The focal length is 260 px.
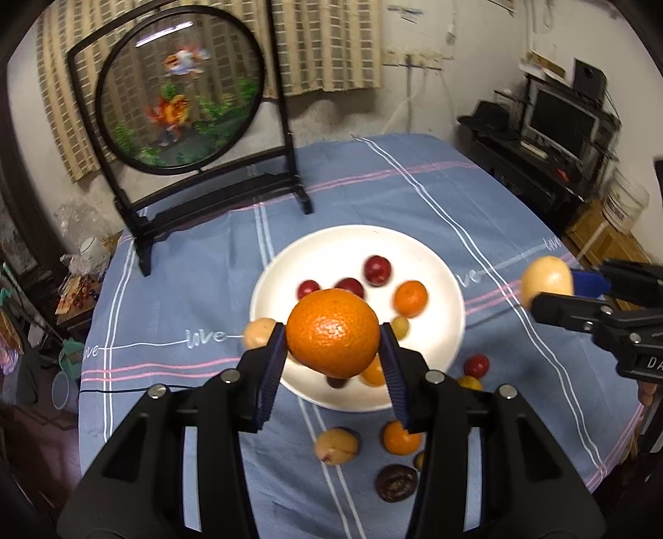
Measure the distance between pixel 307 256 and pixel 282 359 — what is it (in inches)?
10.29

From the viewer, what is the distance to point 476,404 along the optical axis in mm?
63

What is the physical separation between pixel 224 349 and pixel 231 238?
0.21 m

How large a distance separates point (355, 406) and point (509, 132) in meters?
1.34

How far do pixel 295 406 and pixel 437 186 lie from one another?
18.09 inches

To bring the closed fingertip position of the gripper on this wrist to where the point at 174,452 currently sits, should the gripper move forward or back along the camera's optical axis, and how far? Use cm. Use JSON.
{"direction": "back", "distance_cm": 8.3}

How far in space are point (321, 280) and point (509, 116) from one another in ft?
4.17

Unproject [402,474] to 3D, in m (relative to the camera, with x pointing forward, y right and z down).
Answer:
(0.170, 0.066, 0.197)

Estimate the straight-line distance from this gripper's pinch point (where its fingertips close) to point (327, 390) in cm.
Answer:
14.9

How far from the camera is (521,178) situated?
829mm

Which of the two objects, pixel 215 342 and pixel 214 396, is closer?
pixel 214 396

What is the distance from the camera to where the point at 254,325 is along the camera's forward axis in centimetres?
24.6

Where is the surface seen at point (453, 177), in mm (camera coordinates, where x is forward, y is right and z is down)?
(487, 265, -185)

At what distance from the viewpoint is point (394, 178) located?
1.618 feet

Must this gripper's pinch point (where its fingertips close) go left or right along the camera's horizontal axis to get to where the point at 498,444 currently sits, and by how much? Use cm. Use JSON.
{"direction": "right", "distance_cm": 4.7}

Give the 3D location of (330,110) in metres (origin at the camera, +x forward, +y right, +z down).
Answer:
(0.977, -0.005, -0.671)

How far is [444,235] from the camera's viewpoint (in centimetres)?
38.6

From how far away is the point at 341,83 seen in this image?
764 mm

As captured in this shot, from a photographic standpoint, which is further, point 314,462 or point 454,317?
point 454,317

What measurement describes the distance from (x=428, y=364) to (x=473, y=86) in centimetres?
145.4

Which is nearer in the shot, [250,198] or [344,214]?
[344,214]

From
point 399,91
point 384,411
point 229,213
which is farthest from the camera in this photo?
point 399,91

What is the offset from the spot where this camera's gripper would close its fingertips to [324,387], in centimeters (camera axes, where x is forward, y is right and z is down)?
(11.7, -0.7, 9.7)

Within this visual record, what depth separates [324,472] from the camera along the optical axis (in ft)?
0.63

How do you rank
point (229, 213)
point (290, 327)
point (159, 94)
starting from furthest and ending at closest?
point (229, 213)
point (159, 94)
point (290, 327)

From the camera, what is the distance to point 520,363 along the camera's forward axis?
238mm

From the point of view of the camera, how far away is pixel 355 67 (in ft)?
2.50
